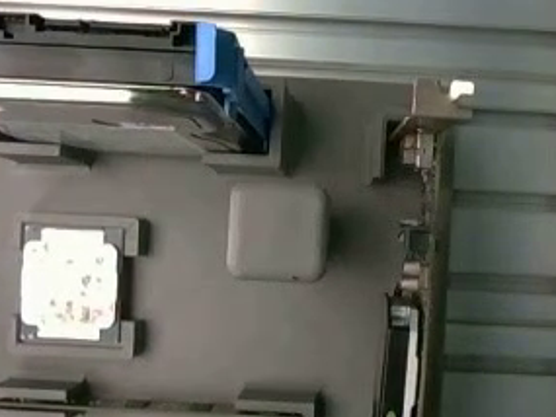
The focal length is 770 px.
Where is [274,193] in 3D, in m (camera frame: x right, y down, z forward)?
(-0.001, -0.004, 0.226)

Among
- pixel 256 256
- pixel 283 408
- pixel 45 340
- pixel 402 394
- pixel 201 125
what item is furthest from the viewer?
pixel 45 340

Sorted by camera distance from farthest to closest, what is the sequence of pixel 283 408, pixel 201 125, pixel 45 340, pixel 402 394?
pixel 45 340 → pixel 283 408 → pixel 402 394 → pixel 201 125

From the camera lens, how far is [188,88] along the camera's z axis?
223mm

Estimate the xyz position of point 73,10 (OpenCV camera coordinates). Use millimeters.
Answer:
(-97, -95, 388)

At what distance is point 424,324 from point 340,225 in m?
0.094

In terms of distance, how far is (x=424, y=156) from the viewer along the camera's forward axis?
283 mm

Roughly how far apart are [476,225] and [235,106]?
0.533 ft

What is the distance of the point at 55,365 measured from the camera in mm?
372

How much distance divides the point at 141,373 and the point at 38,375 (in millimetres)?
48

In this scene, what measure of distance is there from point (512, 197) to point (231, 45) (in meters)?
0.192

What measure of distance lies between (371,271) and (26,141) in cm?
16.2

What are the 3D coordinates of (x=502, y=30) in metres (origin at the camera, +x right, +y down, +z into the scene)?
(0.108, -0.086, 0.364)

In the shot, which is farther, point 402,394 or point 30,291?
point 30,291

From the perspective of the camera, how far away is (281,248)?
225 millimetres

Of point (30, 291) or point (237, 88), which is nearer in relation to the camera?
point (237, 88)

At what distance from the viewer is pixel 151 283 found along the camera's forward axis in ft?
1.218

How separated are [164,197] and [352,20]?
0.403 ft

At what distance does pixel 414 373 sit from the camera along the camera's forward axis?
282 millimetres

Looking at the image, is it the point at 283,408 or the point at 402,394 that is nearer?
the point at 402,394

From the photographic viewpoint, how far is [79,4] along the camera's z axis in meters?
0.387

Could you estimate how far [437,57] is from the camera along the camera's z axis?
1.204 ft

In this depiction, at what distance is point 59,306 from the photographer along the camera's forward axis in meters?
0.359
